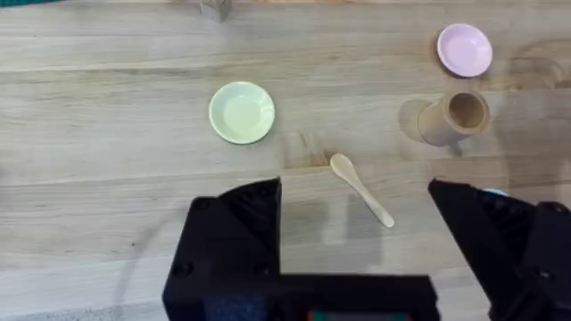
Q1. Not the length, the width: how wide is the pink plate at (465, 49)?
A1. About 0.080 m.

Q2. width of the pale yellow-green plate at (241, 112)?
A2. About 0.080 m.

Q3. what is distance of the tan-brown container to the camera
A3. About 0.407 m.

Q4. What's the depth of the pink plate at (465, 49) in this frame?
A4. About 0.454 m.

